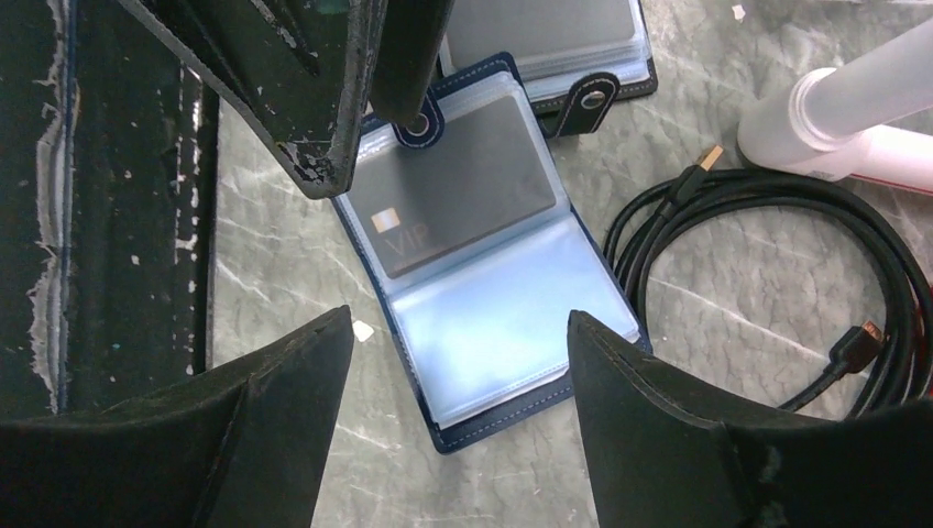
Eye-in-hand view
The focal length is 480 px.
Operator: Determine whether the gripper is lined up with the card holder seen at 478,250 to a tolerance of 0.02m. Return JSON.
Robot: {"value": false}
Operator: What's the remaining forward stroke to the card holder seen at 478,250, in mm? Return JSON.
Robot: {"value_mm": 64}
